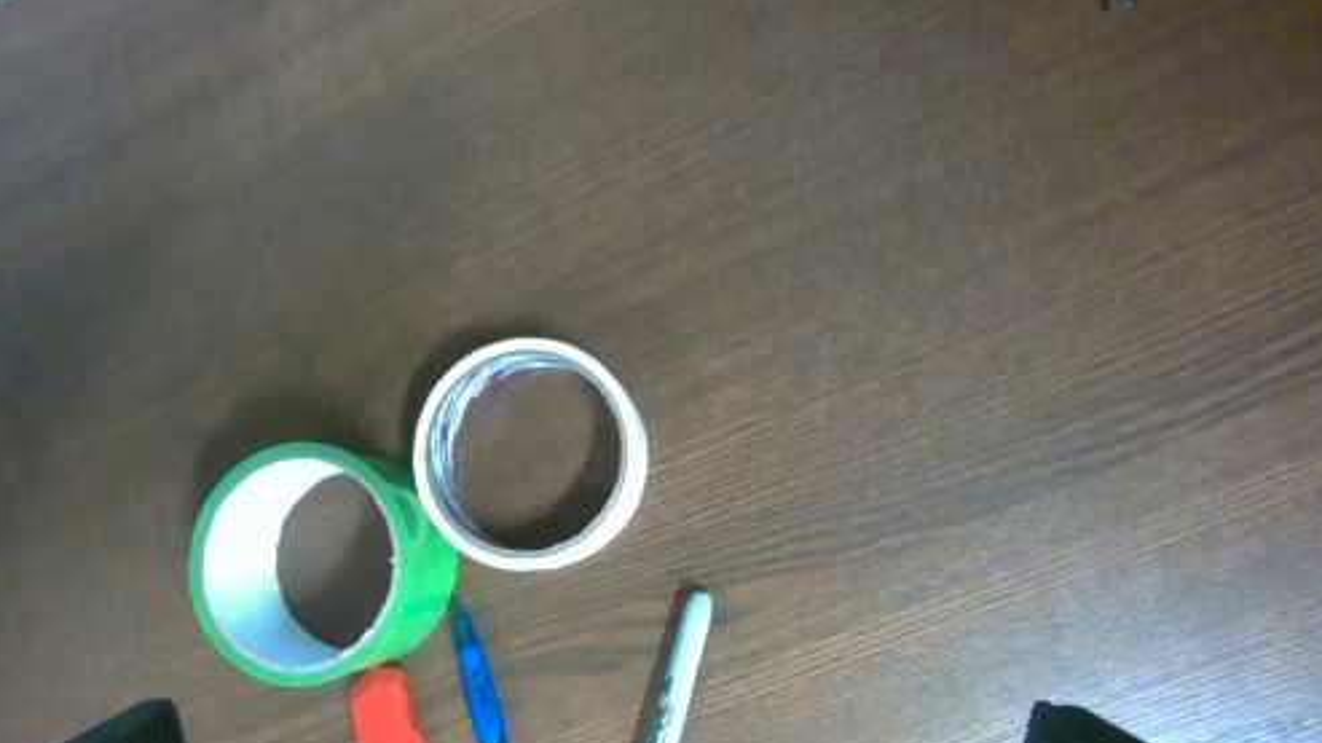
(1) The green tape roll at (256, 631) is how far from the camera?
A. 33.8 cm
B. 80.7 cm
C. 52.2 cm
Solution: A
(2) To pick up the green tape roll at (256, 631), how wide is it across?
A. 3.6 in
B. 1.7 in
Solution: A
